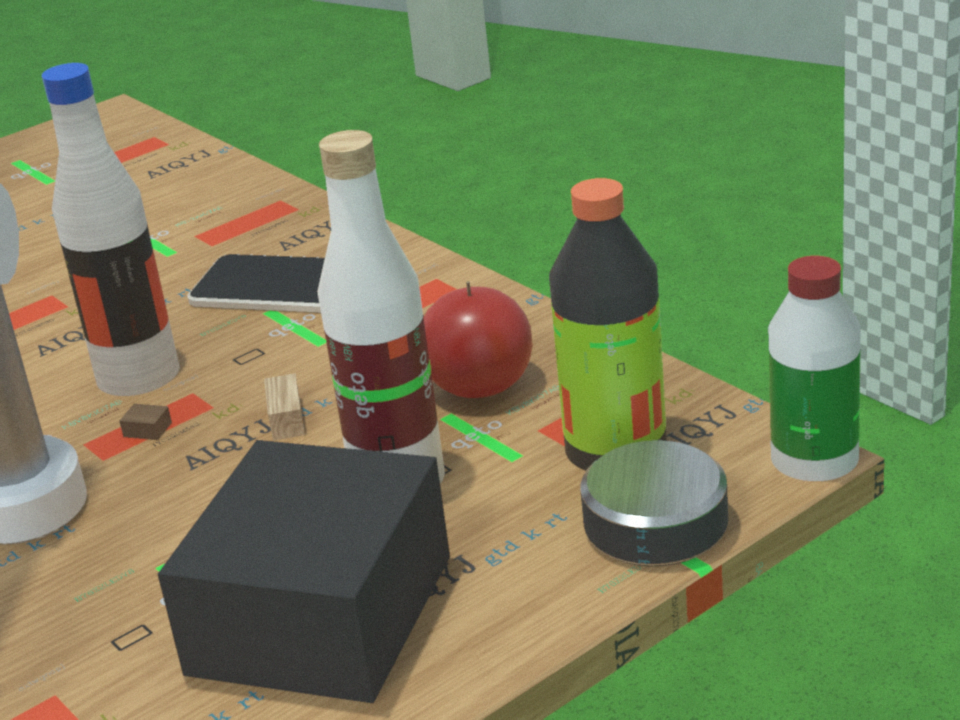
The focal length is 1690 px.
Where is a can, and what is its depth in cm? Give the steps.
Position in the image: (654, 503)
Edge pixels: (582, 508), (727, 498)
Span in pixels = √((727 - 582)² + (508 - 498)²) = 145 px
True span ≈ 8.3 cm
Depth = focal length × true span / span in pixels = 1690 × 8.3 / 145 = 96.7 cm
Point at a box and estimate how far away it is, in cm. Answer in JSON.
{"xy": [308, 569], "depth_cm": 87.9}
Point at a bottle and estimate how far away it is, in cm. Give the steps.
Position in the image: (814, 375)
Edge pixels: (815, 256), (815, 480)
Span in pixels = 480 - 256 = 224 px
True span ≈ 13.8 cm
Depth = focal length × true span / span in pixels = 1690 × 13.8 / 224 = 104.1 cm
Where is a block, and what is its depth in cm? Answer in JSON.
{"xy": [284, 407], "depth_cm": 111.9}
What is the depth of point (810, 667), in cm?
198.5
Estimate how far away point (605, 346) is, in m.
1.002
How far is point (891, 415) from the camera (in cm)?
241.7
